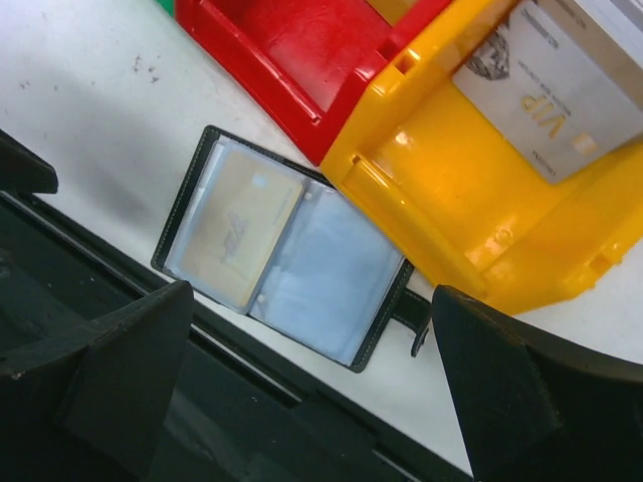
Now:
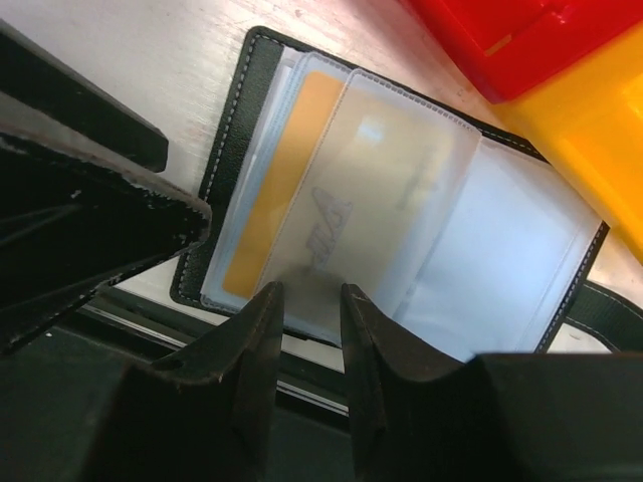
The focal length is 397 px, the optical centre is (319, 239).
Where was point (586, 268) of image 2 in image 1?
[405, 281]
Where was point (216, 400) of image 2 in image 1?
on the gripper
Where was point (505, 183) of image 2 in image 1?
[341, 216]
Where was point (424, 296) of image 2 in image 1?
[291, 283]
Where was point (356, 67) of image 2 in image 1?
[255, 147]
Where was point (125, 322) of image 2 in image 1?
[129, 282]
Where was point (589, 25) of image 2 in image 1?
[322, 129]
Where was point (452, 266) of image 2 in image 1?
[308, 266]
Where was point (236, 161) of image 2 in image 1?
[192, 193]
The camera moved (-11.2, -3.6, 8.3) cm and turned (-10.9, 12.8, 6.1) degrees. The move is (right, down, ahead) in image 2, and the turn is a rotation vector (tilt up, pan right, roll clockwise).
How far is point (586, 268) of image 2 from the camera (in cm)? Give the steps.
Match in image 1: (405, 281)
Lens distortion: small
Corrected for the turn = (405, 281) rotated by (10.9, -12.8, -6.1) degrees = (315, 200)
Shift in x = 315 − 586 = -271 px
Pixels from centre = 315 − 319 = -4 px
Depth = (focal length × move right − pixels from centre × move ahead) ÷ shift = (397 × (-11.2) − (-4) × 8.3) ÷ (-271) = (-4446.4 − (-33.2)) ÷ (-271) = -4413.2 ÷ (-271) = 16.3 cm
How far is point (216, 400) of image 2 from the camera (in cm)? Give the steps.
Match in image 1: it moves with the camera, so can't triangulate
Depth ≈ 4.9 cm
